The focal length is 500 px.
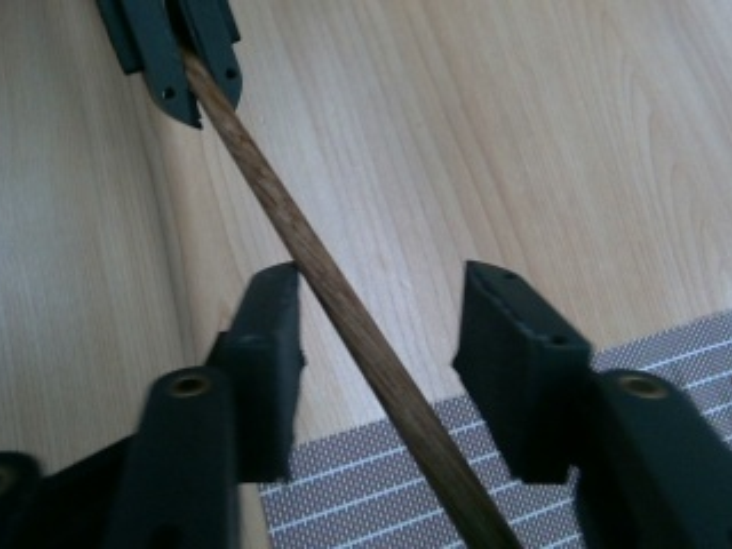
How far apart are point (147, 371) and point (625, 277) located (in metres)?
0.21

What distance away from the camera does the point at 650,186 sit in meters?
0.25

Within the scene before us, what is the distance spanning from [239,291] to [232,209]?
34 millimetres

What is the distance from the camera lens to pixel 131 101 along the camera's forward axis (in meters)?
0.20

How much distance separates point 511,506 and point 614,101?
203 mm

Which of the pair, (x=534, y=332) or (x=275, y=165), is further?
(x=275, y=165)

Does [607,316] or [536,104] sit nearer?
[607,316]

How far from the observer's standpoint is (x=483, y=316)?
0.09 meters

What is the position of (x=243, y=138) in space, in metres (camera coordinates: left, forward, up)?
(0.031, 0.126, 0.035)

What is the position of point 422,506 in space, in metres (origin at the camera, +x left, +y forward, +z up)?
(-0.021, 0.186, -0.086)

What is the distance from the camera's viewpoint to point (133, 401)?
17.2 cm

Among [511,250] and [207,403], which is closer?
[207,403]

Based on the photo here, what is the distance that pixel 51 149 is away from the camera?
0.618 feet

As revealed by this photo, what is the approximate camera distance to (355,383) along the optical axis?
193mm

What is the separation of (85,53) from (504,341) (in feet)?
0.70

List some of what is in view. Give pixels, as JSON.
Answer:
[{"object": "chopstick", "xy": [346, 314]}]

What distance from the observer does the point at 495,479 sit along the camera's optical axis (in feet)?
0.64

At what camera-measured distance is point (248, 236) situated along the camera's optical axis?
198mm
